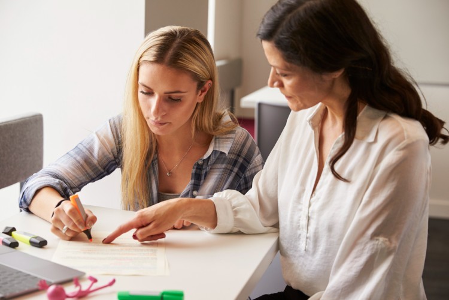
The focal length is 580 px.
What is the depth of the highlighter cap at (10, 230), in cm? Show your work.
Endpoints: (5, 226), (16, 230)
Physical span ≈ 2.7 cm
Span in pixels = √((16 - 5)² + (230 - 226)²) = 12 px
Depth = focal length · physical span / span in pixels = 580 · 2.7 / 12 = 130.5 cm
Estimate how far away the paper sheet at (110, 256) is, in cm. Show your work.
Endpoints: (53, 254), (166, 257)
Physical span ≈ 23.9 cm
Span in pixels = √((166 - 53)² + (257 - 254)²) = 113 px
Depth = focal length · physical span / span in pixels = 580 · 23.9 / 113 = 122.7 cm
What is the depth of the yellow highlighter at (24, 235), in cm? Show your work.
Endpoints: (3, 229), (46, 245)
Physical span ≈ 10.2 cm
Span in pixels = √((46 - 3)² + (245 - 229)²) = 46 px
Depth = focal length · physical span / span in pixels = 580 · 10.2 / 46 = 128.6 cm
